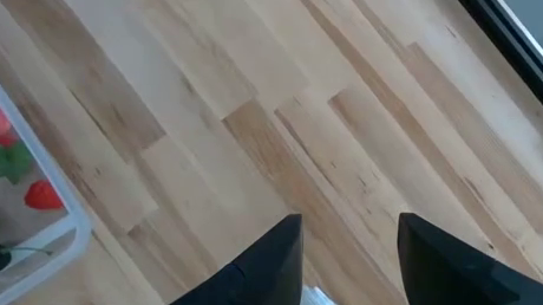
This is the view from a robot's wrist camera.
Q1. how far ahead along the gripper direction is the green-topped strawberry located at (6, 159)
Measure in cm. Just the number.
A1. 18.4

Q2. What is the distance that the fingertips are from the small red fruit located at (43, 199)? Measure in cm. Just the number.
A2. 30.7

Q3. Sideways move to line up with the green-topped strawberry located at (6, 159), please. Measure in cm. Just the number. Positive means left.
A3. 25.6

